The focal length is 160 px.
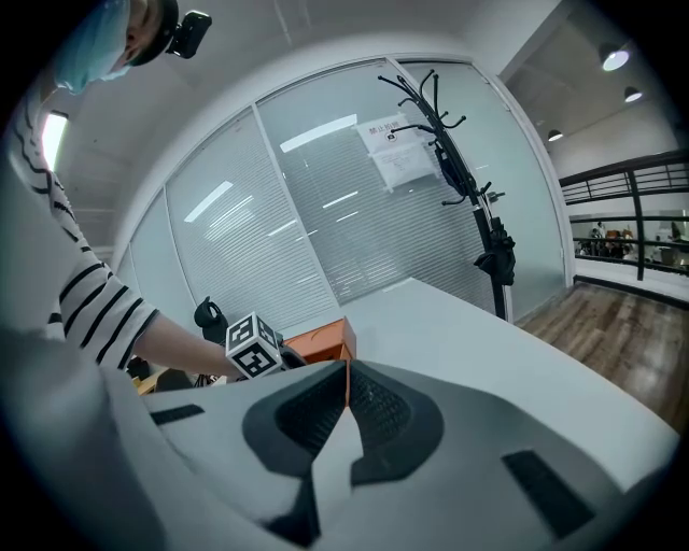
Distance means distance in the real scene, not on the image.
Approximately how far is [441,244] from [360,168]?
64.3 cm

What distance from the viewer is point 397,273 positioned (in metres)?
0.898

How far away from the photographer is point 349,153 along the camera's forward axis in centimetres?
81.1

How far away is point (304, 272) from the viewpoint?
0.925 meters

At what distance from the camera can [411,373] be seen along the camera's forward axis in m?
0.076

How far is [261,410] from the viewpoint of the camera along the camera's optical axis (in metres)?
0.046

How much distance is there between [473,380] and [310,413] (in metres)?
0.259

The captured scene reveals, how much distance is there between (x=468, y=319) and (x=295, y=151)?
1183 mm

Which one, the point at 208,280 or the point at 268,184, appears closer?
the point at 268,184

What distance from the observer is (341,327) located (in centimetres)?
43.9

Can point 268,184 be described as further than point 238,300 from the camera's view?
No

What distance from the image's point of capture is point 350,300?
0.942 m

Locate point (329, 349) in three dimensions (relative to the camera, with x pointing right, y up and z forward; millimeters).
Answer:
(-39, -166, 365)

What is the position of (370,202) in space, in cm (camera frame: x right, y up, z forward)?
(13.6, 42.4, 85.0)

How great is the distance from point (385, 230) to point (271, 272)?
71.6cm

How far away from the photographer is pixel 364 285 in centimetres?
92.3

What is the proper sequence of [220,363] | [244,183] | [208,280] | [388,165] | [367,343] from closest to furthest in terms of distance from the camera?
[220,363] < [367,343] < [388,165] < [244,183] < [208,280]

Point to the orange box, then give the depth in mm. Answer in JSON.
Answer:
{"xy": [324, 339], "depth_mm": 416}
